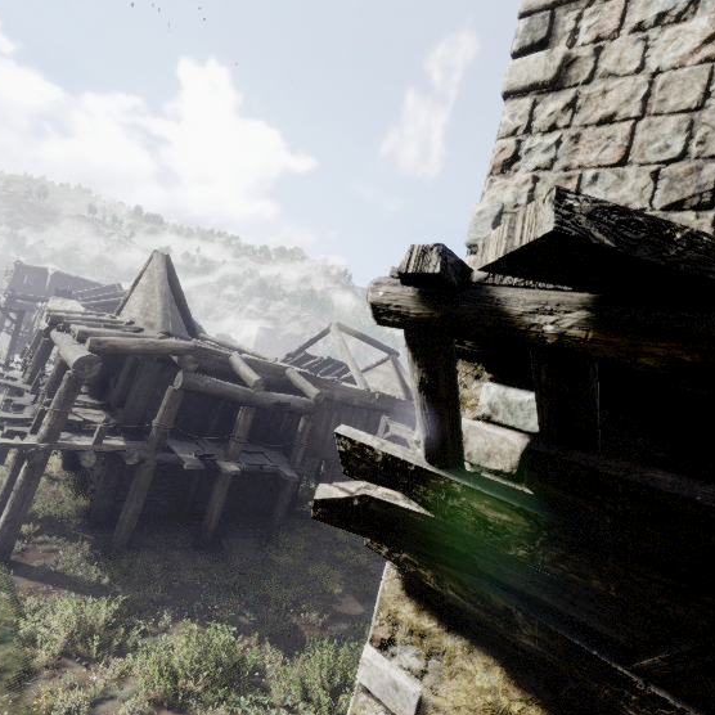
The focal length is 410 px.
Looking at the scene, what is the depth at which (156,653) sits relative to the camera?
7203 mm

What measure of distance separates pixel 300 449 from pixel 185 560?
460 centimetres

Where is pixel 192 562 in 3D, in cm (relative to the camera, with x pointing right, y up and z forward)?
(-460, -576, 1158)

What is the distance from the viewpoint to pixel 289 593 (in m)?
10.9

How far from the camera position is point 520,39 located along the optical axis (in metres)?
4.29

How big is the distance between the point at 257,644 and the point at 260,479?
7.16 m

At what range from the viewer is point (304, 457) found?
16903mm

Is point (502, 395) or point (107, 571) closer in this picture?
point (502, 395)

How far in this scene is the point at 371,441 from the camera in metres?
3.17

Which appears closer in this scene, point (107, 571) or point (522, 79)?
point (522, 79)

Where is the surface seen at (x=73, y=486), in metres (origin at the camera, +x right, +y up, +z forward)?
(-9.32, -4.29, 13.85)

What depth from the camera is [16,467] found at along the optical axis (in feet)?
38.0

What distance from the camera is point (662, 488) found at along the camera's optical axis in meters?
1.74

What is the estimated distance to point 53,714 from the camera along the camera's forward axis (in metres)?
6.03

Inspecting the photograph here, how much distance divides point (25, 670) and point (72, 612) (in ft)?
6.40

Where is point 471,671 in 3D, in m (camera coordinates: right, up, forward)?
(1.00, -2.75, 3.48)

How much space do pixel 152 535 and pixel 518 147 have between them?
1358cm

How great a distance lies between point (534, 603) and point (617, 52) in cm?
473

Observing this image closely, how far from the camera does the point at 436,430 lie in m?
2.62

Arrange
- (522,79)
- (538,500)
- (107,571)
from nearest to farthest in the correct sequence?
(538,500) → (522,79) → (107,571)

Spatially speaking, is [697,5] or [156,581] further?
[156,581]

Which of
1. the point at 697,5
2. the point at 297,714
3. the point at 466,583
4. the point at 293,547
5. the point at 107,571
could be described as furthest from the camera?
the point at 293,547

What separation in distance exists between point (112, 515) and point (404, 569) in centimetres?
1237
